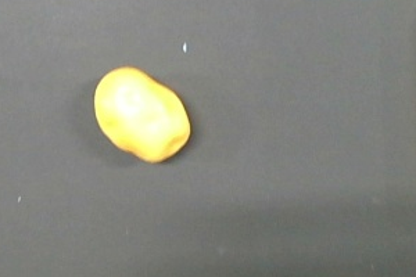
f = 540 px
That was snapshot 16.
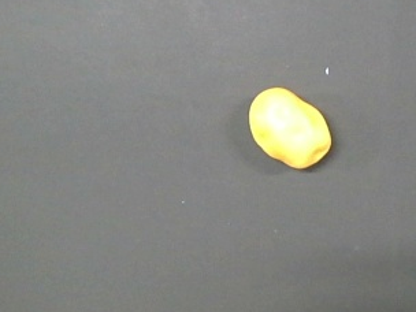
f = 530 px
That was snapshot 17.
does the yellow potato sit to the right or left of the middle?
right
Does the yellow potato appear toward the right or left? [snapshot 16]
left
